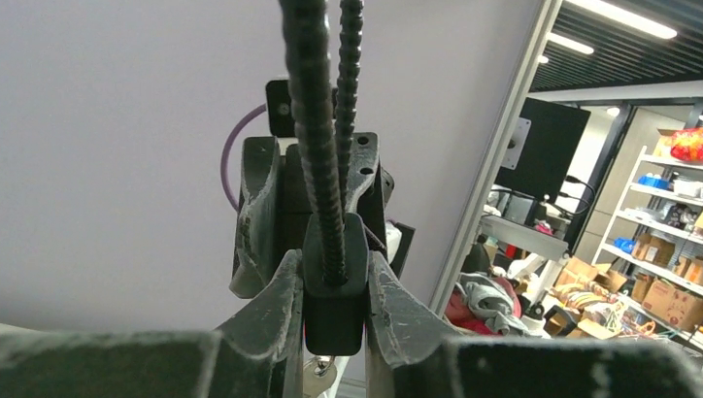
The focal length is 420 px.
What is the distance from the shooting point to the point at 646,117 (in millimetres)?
4406

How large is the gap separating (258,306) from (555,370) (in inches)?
2.79

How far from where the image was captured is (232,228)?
799 mm

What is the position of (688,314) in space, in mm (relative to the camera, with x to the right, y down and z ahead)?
(2777, 948, 3420)

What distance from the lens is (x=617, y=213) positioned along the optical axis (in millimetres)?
4296

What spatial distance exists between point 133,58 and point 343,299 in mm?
762

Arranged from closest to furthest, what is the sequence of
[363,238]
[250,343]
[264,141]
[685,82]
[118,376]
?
1. [118,376]
2. [250,343]
3. [363,238]
4. [264,141]
5. [685,82]

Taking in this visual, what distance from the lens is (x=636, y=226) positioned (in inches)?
167.73

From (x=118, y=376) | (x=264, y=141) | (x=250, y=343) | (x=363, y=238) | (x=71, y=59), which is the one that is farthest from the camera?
(x=71, y=59)

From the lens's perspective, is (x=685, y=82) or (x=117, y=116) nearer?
(x=117, y=116)

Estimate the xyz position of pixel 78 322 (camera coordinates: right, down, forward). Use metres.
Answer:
(-0.539, 0.244, 0.802)

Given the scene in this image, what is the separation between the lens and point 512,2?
753 millimetres

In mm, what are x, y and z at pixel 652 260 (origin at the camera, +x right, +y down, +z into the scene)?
(2861, 586, 3954)

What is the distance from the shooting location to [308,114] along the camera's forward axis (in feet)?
0.213

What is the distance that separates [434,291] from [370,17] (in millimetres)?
539

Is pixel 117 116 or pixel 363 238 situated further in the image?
pixel 117 116

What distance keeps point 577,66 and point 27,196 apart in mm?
5310

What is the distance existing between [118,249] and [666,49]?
478.5cm

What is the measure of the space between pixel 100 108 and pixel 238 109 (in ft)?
0.788

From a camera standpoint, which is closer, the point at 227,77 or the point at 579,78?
the point at 227,77

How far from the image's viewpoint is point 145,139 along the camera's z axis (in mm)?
747

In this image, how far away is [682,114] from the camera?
4.228 metres

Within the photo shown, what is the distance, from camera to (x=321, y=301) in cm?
10.8
